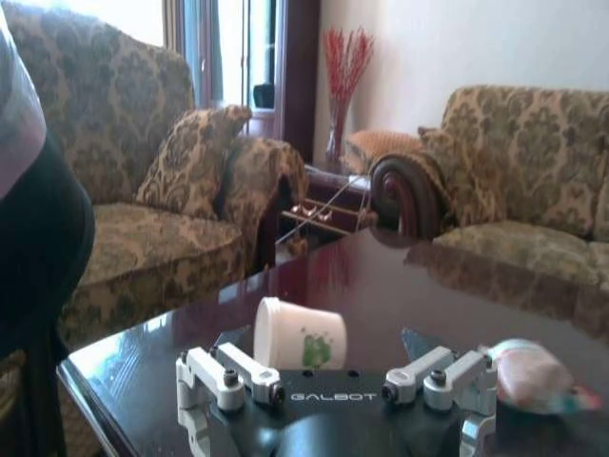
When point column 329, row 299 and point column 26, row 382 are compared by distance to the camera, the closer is point column 329, row 299.
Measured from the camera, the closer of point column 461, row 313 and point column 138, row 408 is point column 138, row 408.
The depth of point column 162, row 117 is 53.8 inches.
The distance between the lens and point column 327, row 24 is 98.1 inches.
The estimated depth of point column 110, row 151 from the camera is 47.5 inches.
